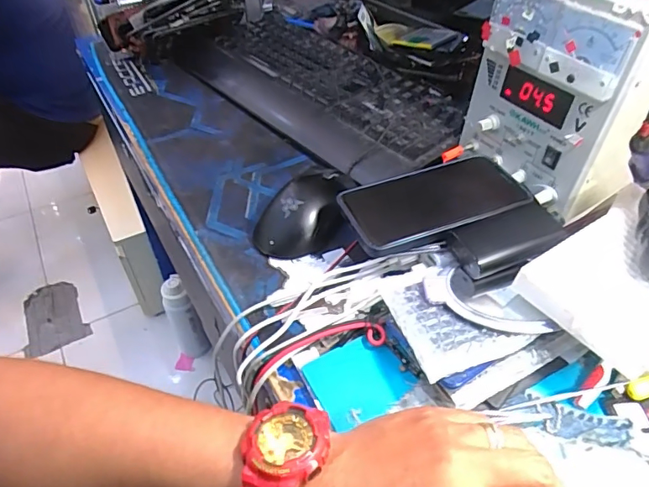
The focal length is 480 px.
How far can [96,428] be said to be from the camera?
0.938 ft

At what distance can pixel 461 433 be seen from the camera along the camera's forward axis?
272 mm

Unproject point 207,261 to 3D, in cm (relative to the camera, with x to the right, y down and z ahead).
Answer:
(-11.0, 1.7, 45.2)

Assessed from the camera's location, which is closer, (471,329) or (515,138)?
(471,329)

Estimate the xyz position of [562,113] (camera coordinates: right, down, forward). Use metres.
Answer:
(0.209, -0.113, 0.412)

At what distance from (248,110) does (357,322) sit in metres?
0.37

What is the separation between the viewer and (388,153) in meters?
0.52

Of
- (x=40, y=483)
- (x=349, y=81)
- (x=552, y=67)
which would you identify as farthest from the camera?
(x=349, y=81)

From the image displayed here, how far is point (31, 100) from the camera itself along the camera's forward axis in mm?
1260

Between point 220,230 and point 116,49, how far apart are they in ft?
1.45

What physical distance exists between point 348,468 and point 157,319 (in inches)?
50.04

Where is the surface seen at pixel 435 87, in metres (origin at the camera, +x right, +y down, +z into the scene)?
(0.141, -0.198, 0.599)

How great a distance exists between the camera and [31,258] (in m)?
1.66

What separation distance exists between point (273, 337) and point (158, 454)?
0.12 m

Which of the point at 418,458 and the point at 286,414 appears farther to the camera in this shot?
the point at 286,414

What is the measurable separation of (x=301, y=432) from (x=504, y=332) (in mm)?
158

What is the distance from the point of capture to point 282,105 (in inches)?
24.34

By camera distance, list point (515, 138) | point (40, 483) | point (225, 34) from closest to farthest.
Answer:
point (40, 483), point (515, 138), point (225, 34)

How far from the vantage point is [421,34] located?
2.020ft

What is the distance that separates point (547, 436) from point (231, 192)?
1.212ft

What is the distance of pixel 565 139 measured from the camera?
1.362ft

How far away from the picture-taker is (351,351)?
37.1 centimetres

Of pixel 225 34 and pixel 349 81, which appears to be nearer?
pixel 349 81
